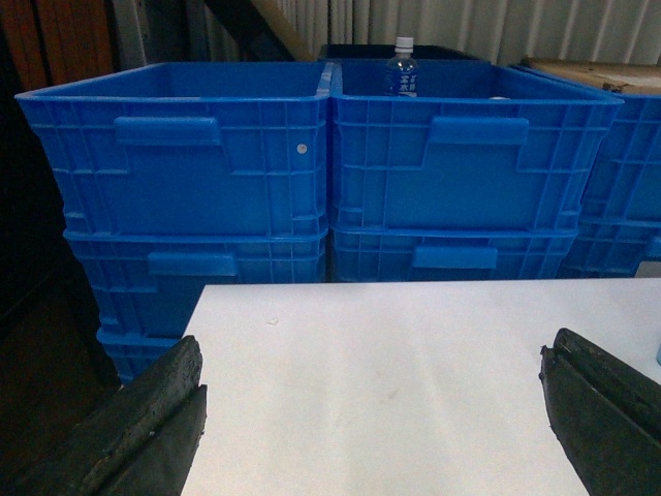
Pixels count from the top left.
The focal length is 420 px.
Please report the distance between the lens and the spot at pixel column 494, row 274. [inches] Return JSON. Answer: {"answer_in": 21.3}
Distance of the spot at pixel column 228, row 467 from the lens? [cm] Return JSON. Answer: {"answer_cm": 30.2}
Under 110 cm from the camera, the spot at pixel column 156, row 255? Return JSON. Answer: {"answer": true}
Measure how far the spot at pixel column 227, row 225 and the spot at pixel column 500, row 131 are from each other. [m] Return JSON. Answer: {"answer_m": 0.317}
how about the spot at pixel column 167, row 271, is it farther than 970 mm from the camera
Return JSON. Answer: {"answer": false}
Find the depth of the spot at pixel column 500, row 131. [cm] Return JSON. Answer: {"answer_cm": 44.0}
